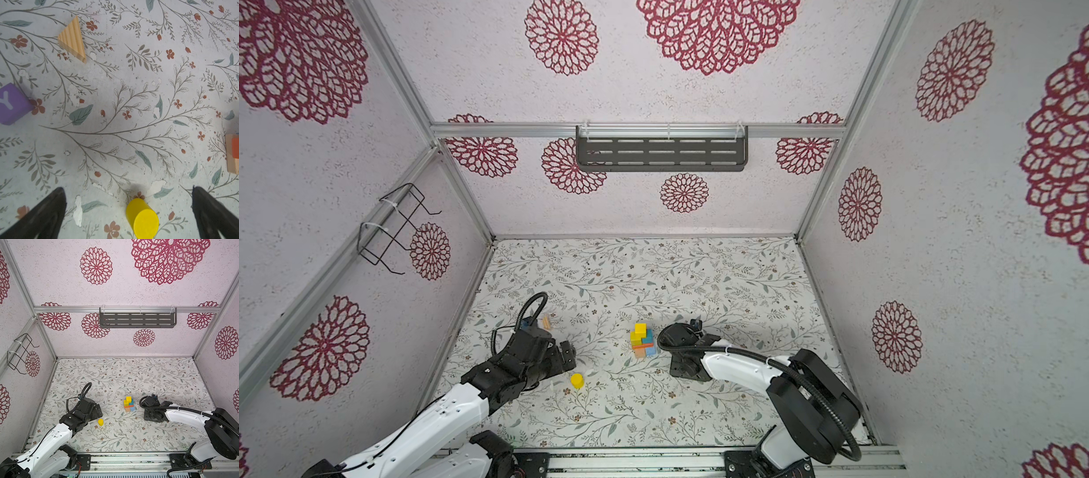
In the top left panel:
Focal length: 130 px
Looking at the wrist feed, should the fingers be moved up or down to point at the yellow cylinder at (141,217)? Tell me briefly.
Answer: Move the hand down.
How much farther forward along the tool axis is the yellow cylinder at (141,217) than the fingertips? Tell me briefly.
Answer: Around 2.3 cm forward.
how far is the yellow cylinder at (141,217) off the gripper centerline, left or right? Tell me briefly.
Answer: Roughly 1.3 cm to the right.
